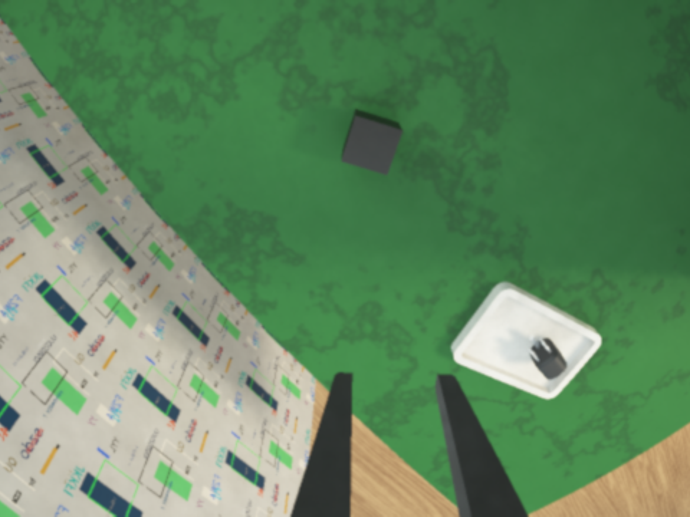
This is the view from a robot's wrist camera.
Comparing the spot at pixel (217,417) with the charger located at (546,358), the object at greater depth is the spot at pixel (217,417).
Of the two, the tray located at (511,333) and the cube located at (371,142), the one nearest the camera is the cube.
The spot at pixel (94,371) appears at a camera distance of 24 inches.
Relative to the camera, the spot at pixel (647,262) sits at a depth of 14 inches.
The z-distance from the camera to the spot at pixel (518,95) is 12 inches.
